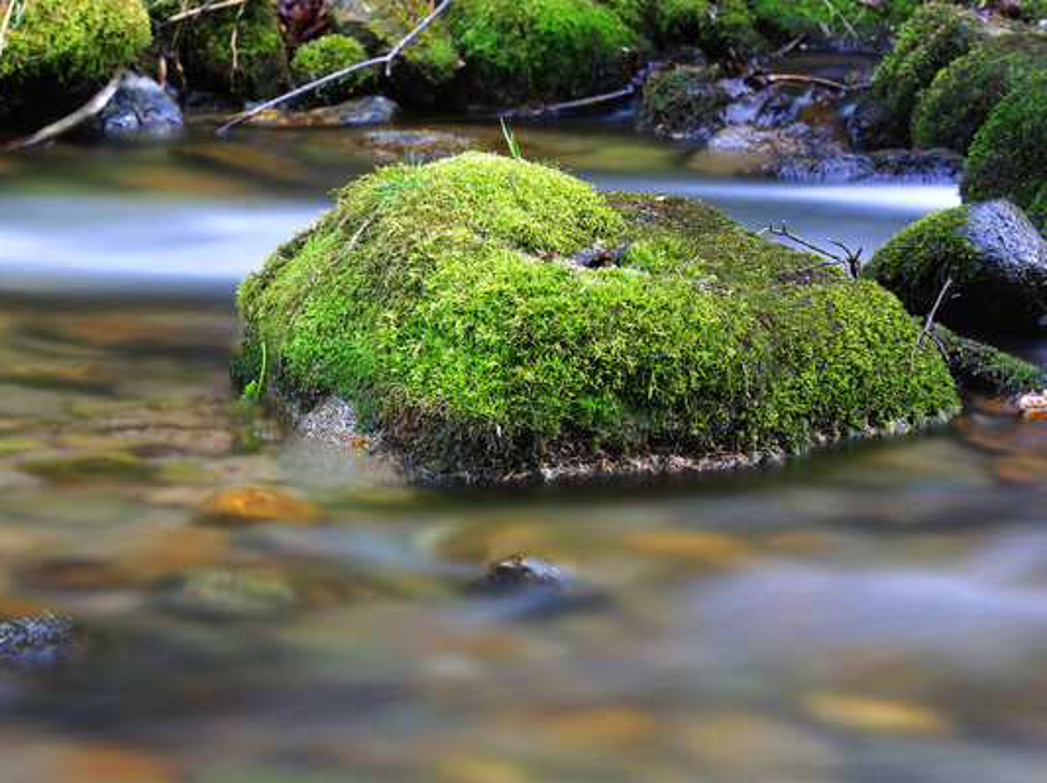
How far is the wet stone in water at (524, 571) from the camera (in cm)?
281.6
